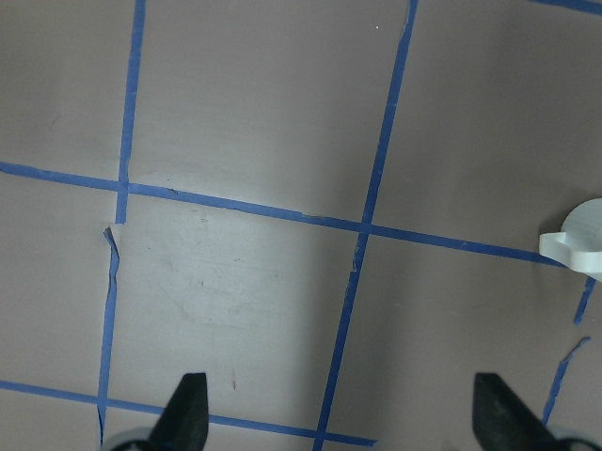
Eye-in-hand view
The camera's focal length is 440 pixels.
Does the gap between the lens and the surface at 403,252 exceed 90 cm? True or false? false
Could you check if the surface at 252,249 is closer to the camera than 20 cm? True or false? false
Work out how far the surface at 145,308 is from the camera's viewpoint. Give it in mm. 449 mm from the camera.
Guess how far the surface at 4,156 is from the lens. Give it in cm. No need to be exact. Approximately 42 cm.
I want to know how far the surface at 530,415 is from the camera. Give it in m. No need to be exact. Looks like 0.12 m.
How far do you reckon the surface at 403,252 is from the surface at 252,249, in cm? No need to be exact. Approximately 15 cm.
